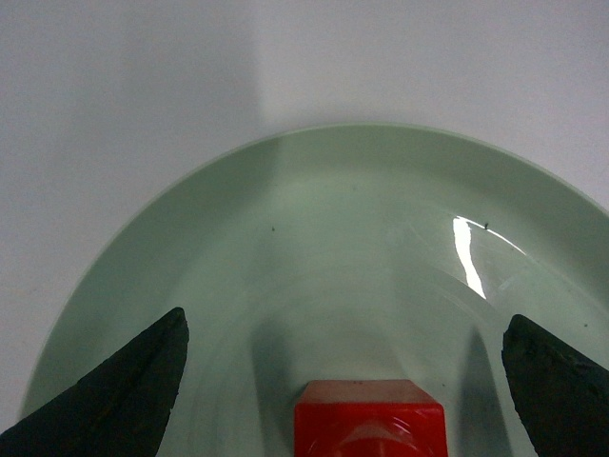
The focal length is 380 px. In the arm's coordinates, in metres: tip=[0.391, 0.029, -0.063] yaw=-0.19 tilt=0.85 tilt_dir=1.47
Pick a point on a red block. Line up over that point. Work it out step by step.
Red block: at (370, 419)
Spot straight below the gripper: (345, 328)
Offset right in the image ≈ 0.005 m
Offset up in the image ≈ -0.022 m
Image right, in the arm's axes = (cos(yaw), sin(yaw)) = (cos(-0.19), sin(-0.19)) = (0.982, -0.189)
Image up, in the arm's axes = (-sin(yaw), cos(yaw)) = (0.189, 0.982)
Move = offset right * image right + offset up * image up = 0.005 * (0.982, -0.189) + (-0.022) * (0.189, 0.982) = (0.001, -0.023) m
Goal = tip + move = (0.391, 0.029) + (0.001, -0.023) = (0.392, 0.006) m
Distance to move = sqrt(0.001^2 + (-0.023)^2) = 0.023 m
Lined up before the move (within 0.02 m)? 0.023 >= 0.02, so no
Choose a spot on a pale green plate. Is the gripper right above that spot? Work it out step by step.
Pale green plate: at (381, 210)
Spot straight below the gripper: (345, 328)
Offset right in the image ≈ 0.012 m
Offset up in the image ≈ 0.038 m
Image right, in the arm's axes = (cos(yaw), sin(yaw)) = (cos(-0.19), sin(-0.19)) = (0.982, -0.189)
Image up, in the arm's axes = (-sin(yaw), cos(yaw)) = (0.189, 0.982)
Move = offset right * image right + offset up * image up = 0.012 * (0.982, -0.189) + 0.038 * (0.189, 0.982) = (0.019, 0.035) m
Goal = tip + move = (0.391, 0.029) + (0.019, 0.035) = (0.410, 0.064) m
Distance to move = sqrt(0.019^2 + 0.035^2) = 0.040 m
Lined up (within 0.02 m)? 0.040 >= 0.02, so no
